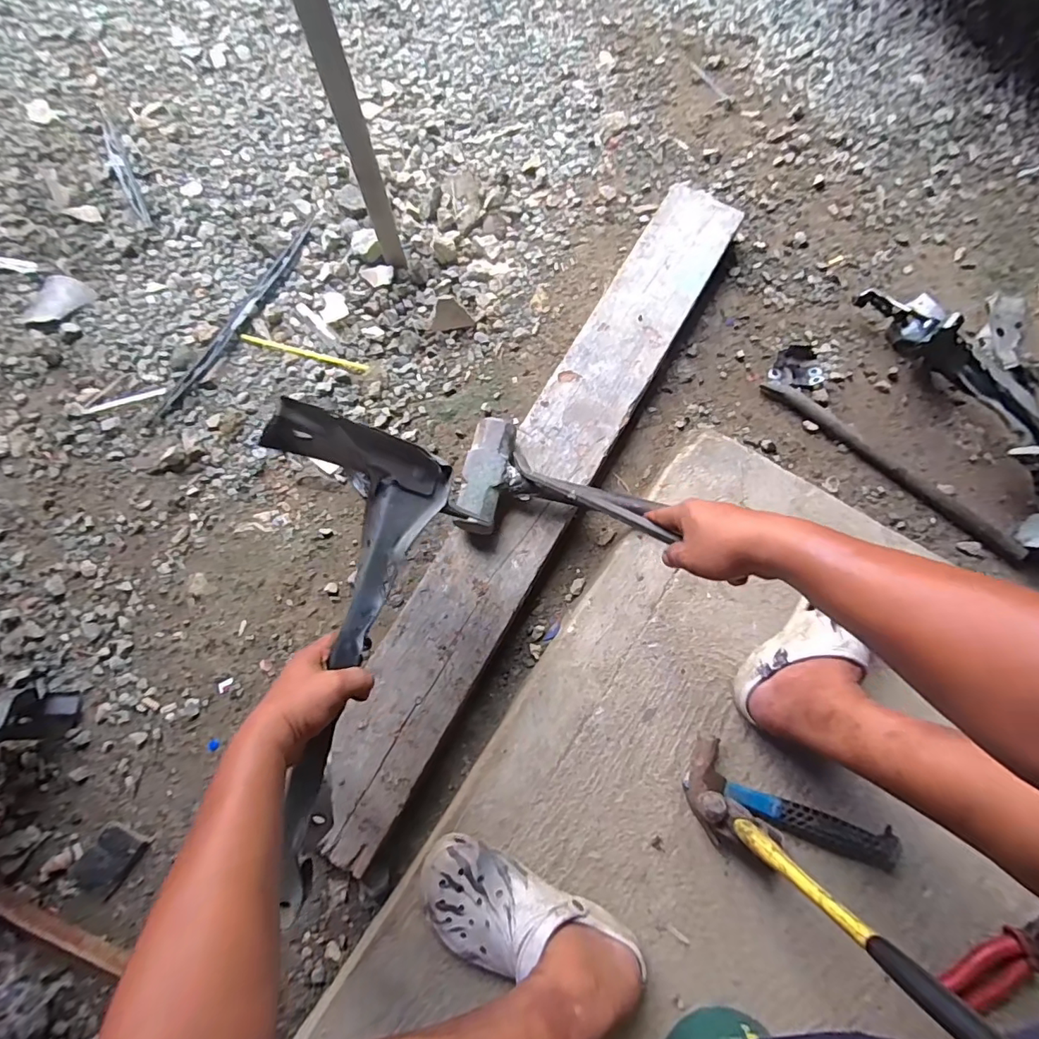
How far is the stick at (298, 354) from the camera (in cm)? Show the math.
Edge pixels: (240, 336), (367, 370)
True span ≈ 24.6 cm
Span in the image = √((367 - 240)² + (370 - 336)²) = 131 px
Focal length ≈ 510 px
Depth = focal length · true span / span in the image = 510 · 24.6 / 131 = 95.8 cm
